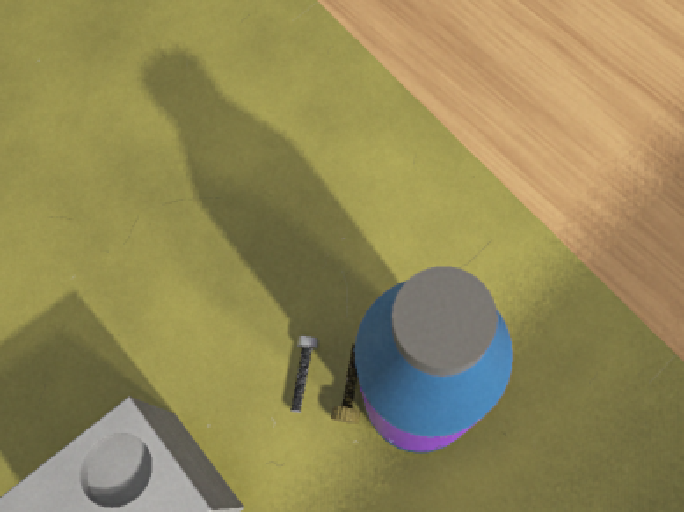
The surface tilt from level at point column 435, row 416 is 66°.
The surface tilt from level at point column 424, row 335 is 0°.
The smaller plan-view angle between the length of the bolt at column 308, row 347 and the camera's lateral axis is 81°.
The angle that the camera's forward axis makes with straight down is 19°.
